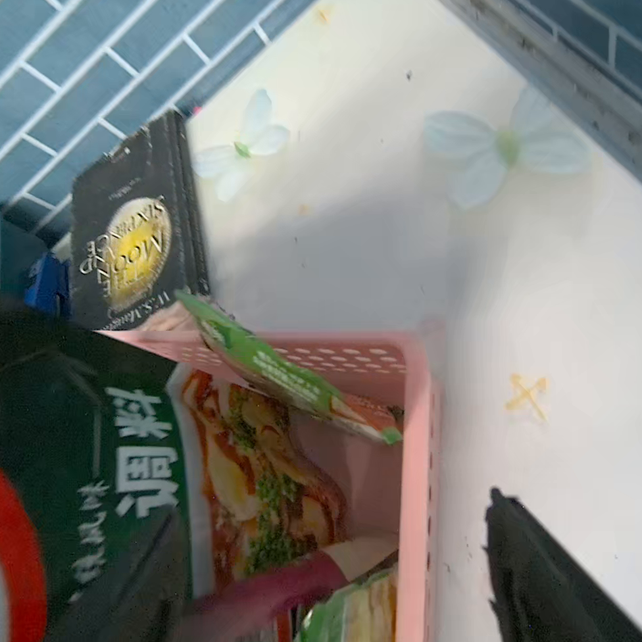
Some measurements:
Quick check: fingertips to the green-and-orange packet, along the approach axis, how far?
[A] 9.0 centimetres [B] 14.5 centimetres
A
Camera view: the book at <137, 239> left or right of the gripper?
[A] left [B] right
A
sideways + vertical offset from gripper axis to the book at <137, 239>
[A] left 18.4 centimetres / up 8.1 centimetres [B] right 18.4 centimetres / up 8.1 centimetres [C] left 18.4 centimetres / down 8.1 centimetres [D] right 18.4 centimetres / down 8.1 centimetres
C
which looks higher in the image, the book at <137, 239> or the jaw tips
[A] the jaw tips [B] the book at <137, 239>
B
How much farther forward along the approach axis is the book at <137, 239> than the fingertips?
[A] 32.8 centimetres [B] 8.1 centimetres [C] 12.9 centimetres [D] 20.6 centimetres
A
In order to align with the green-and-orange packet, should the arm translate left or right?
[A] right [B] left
B
